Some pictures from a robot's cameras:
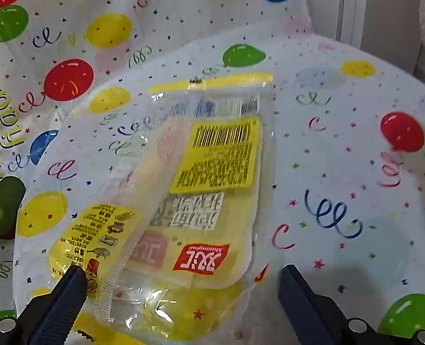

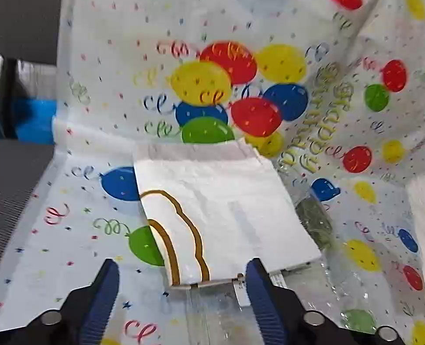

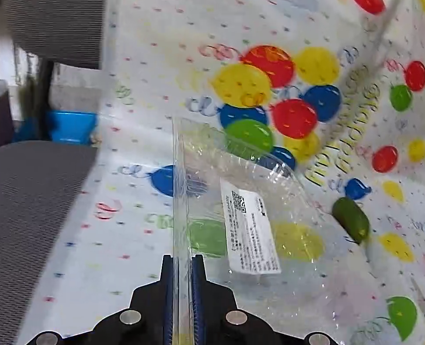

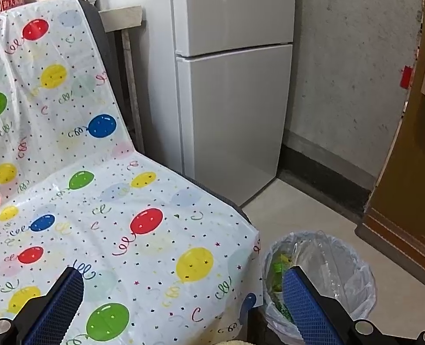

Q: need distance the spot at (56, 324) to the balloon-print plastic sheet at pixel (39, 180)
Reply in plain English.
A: My estimate is 44.4 cm.
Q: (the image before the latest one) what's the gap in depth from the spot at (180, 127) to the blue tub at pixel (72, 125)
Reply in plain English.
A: Depth difference is 50.9 cm.
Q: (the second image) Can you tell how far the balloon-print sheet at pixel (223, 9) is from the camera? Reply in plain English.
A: About 19.9 cm.
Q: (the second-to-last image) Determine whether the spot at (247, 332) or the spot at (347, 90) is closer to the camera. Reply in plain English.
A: The spot at (247, 332), I think.
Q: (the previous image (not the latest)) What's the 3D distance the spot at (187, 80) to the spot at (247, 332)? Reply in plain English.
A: I get 22.6 cm.
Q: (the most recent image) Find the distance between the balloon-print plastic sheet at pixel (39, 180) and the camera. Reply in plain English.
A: Around 42.4 cm.
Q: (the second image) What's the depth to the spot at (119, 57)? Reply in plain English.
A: Depth: 21.8 cm.
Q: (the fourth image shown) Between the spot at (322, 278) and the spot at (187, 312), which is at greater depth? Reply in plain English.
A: It's the spot at (322, 278).
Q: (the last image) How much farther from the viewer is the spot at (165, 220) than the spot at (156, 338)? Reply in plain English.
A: By about 12.7 cm.
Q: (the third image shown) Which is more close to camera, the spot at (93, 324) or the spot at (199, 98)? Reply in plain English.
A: That's the spot at (93, 324).
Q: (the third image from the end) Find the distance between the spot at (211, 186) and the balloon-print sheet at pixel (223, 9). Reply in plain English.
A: It comes to 14.9 cm.
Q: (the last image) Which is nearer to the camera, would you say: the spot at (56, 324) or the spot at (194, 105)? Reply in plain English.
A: The spot at (56, 324), I think.
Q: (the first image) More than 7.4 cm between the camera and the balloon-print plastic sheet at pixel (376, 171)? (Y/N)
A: Y.
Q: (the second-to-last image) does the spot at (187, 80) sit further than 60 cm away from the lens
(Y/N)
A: N.
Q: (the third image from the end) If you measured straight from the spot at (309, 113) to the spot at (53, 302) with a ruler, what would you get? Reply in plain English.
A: Roughly 28.3 cm in a straight line.
